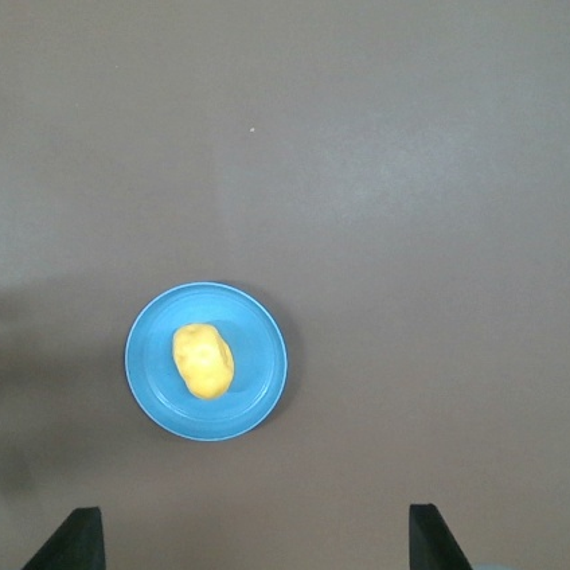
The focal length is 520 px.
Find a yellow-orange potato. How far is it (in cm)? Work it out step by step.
Location: (205, 362)
Edges: (192, 324), (216, 397)
Size in pixels = √((216 − 192)² + (397 − 324)²) = 77 px
Real size ≈ 8.8 cm
Depth = focal length × real size / size in pixels = 520 × 8.8 / 77 = 59.4 cm
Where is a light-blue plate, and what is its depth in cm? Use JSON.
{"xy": [262, 390], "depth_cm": 64.0}
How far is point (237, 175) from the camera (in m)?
0.615
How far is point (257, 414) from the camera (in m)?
0.638
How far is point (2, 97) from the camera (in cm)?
60.7
